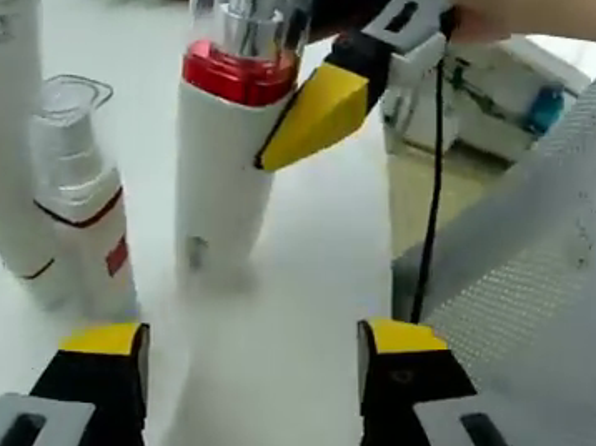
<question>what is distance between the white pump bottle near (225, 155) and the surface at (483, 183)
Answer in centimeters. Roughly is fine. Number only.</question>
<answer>228</answer>
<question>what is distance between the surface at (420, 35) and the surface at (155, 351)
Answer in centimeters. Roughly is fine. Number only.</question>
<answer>19</answer>
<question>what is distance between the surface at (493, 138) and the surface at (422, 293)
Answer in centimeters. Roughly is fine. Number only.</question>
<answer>244</answer>
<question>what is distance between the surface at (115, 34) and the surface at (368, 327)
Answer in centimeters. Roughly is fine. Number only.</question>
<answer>59</answer>
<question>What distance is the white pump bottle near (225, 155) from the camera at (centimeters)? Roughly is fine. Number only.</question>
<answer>13</answer>
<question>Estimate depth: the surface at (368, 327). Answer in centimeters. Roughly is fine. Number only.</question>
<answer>11</answer>
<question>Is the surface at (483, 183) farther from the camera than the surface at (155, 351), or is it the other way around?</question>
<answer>surface at (483, 183)</answer>
